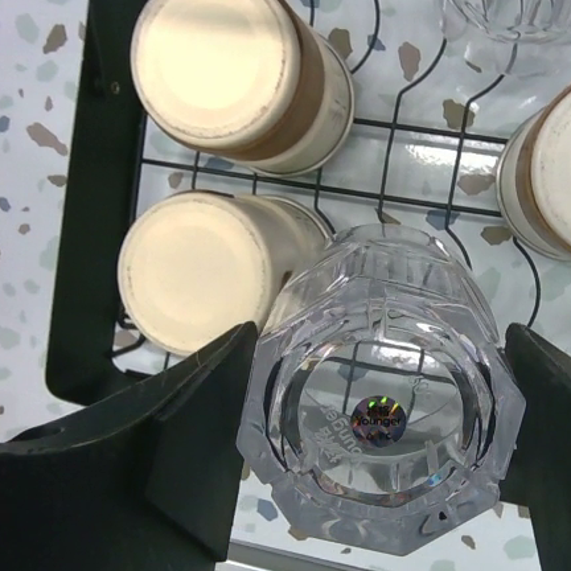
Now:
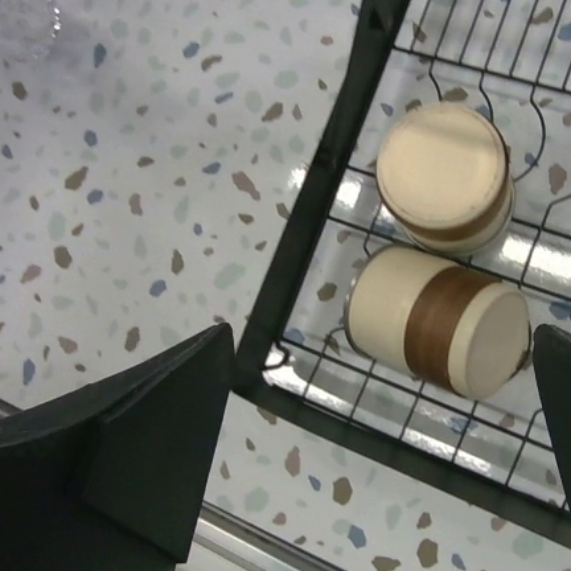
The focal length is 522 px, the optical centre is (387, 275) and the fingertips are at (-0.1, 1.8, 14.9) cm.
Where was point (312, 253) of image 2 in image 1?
[134, 208]
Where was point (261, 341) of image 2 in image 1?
[97, 324]
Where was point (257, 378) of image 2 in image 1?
[104, 369]
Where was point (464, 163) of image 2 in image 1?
[240, 52]
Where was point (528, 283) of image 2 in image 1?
[390, 195]
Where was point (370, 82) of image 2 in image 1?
out of view
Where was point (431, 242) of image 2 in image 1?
[249, 166]
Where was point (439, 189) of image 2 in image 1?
[216, 93]
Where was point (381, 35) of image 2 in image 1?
out of view
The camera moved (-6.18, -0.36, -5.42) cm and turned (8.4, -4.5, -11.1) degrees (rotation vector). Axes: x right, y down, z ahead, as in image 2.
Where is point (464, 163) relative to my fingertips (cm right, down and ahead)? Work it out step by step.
In image 1: (240, 52)
Lens distortion: small
Corrected for the turn = (240, 52) rotated by (-8.4, 4.5, 11.1) degrees = (325, 122)
Shift in x = 325 - 464 = -139 px
Pixels from centre = 325 - 387 = -62 px
Depth = (focal length * move right - pixels from centre * move ahead) / shift = (522 * (-6.18) - (-62) * (-5.42)) / (-139) = (-3225.96 - 336.04) / (-139) = -3562 / (-139) = 25.6 cm
Right of the camera = (x - centre x) * depth / focal length = (464 - 387) * 25.6 / 522 = 3.8 cm
Down from the camera = (y - centre y) * depth / focal length = (163 - 275) * 25.6 / 522 = -5.5 cm
From the fingertips = (right, down, depth) - fingertips = (3.8, -5.5, 25.6) - (-0.1, 1.8, 14.9) = (3.9, -7.3, 10.7) cm
Would the fingertips close on that exact spot? no
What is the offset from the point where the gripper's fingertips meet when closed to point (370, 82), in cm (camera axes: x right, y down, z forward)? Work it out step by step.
In image 1: out of view, so can't triangulate
Depth by eye ≈ 34.4 cm
Right of the camera = (x - centre x) * depth / focal length = (370 - 387) * 34.4 / 522 = -1.1 cm
Down from the camera = (y - centre y) * depth / focal length = (82 - 275) * 34.4 / 522 = -12.7 cm
From the fingertips = (right, down, depth) - fingertips = (-1.1, -12.7, 34.4) - (-0.1, 1.8, 14.9) = (-1.0, -14.5, 19.5) cm
Would the fingertips close on that exact spot? no
